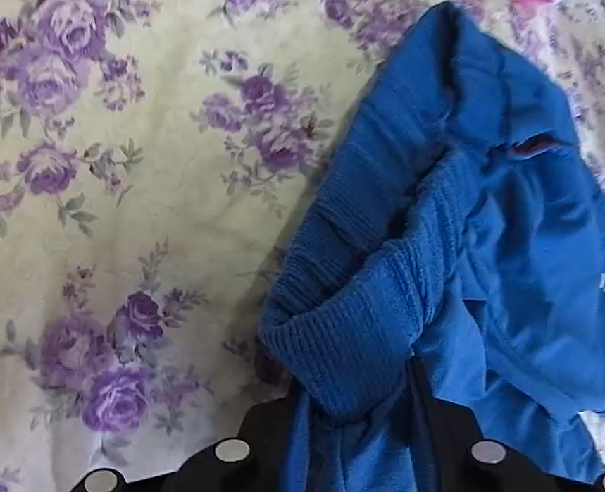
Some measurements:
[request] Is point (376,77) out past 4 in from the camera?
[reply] yes
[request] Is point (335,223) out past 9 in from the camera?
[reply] no
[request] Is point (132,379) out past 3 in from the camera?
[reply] yes
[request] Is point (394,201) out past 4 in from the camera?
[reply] yes
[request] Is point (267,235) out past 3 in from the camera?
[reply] yes
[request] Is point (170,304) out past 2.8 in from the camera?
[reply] yes
